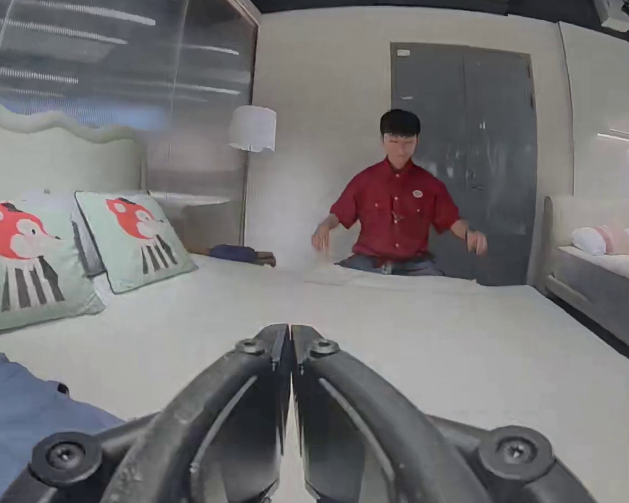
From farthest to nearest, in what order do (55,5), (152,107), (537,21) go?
(537,21) → (152,107) → (55,5)

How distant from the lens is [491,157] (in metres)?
2.464

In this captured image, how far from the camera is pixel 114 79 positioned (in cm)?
120.9

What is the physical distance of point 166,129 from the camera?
170.8 centimetres

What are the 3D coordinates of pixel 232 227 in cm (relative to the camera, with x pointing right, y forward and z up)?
(-73.3, 273.2, 20.2)

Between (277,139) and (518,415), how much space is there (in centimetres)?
285.3

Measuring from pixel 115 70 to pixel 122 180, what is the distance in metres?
0.599

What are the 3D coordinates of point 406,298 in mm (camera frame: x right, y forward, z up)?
(323, 1070, -171)

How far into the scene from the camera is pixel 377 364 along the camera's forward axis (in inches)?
25.63

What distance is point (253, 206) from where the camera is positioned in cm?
297.3

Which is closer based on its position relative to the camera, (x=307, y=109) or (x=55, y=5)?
(x=55, y=5)

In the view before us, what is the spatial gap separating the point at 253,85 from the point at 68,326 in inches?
115.13

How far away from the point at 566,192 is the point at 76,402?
11.442 ft

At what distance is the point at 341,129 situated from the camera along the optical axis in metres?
2.704

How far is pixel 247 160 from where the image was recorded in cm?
289.7

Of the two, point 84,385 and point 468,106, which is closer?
point 84,385

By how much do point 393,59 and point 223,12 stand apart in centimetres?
163.7

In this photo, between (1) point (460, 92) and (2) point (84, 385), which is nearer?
(2) point (84, 385)

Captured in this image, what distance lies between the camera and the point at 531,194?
243.1 cm

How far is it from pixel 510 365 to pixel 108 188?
1665 millimetres

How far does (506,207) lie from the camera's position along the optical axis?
98.90 inches

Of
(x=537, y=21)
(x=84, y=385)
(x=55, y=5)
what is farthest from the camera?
(x=537, y=21)

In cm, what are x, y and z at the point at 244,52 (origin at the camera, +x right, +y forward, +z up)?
(-67.3, 256.7, 194.0)
